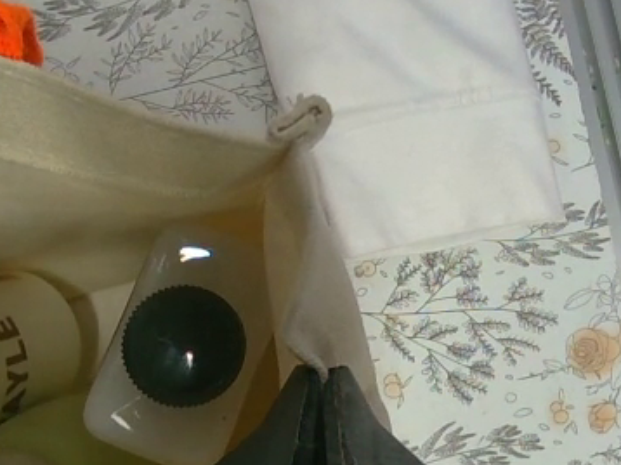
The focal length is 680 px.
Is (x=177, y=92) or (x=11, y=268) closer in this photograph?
(x=11, y=268)

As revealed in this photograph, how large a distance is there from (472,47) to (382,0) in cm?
5.6

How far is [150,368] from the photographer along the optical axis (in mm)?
195

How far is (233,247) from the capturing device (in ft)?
0.698

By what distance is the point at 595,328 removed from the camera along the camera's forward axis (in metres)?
0.393

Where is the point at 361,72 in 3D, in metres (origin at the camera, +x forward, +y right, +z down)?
(0.374, 0.028, -0.086)

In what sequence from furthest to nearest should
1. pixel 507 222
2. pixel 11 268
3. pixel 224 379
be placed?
pixel 507 222 → pixel 11 268 → pixel 224 379

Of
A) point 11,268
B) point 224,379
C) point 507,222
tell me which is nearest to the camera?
point 224,379

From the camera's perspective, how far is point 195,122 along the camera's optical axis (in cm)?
38.9

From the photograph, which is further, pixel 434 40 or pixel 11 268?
pixel 434 40

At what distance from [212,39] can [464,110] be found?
148mm

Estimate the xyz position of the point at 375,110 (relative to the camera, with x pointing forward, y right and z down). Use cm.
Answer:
(37.2, 3.5, -6.5)

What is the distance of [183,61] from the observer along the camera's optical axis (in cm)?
39.4

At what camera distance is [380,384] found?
0.377 meters

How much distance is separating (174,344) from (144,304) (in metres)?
0.016

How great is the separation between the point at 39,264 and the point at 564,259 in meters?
0.286

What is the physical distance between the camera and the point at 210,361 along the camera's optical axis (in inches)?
7.69

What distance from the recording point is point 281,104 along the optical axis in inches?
15.04

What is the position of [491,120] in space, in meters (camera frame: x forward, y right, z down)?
(0.376, 0.099, -0.061)

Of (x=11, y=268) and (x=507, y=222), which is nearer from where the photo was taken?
(x=11, y=268)

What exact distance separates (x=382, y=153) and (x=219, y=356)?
0.665 ft

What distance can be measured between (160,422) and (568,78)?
1.075 ft

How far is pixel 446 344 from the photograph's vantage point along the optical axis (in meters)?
0.383
